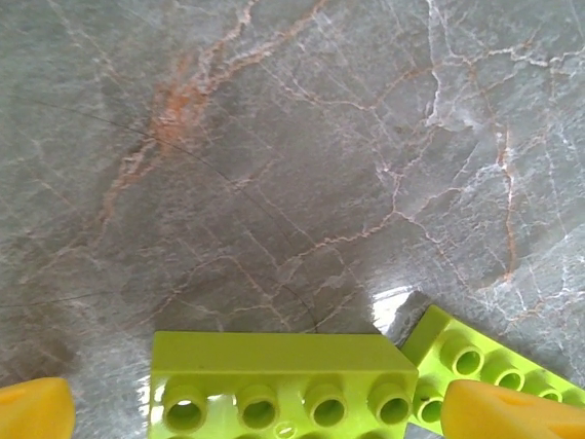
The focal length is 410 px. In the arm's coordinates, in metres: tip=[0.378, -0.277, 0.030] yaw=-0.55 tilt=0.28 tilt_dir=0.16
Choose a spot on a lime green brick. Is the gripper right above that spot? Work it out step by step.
Lime green brick: pixel (252, 410)
Where the gripper would land: (256, 397)
Offset right in the image ~ -0.002 m
Offset up in the image ~ -0.001 m
Image right, in the arm's axes = (cos(yaw), sin(yaw)) = (cos(-0.55), sin(-0.55)) = (0.853, -0.523)
Image up, in the arm's axes = (-sin(yaw), cos(yaw)) = (0.523, 0.853)
Move = offset right * image right + offset up * image up = -0.002 * (0.853, -0.523) + (-0.001) * (0.523, 0.853) = (-0.002, 0.000) m
New position = tip + move = (0.378, -0.277) + (-0.002, 0.000) = (0.376, -0.277) m
Distance to move = sqrt((-0.002)**2 + 0.000**2) = 0.002 m
Lined up (within 0.02 m)? 0.002 < 0.02, so yes
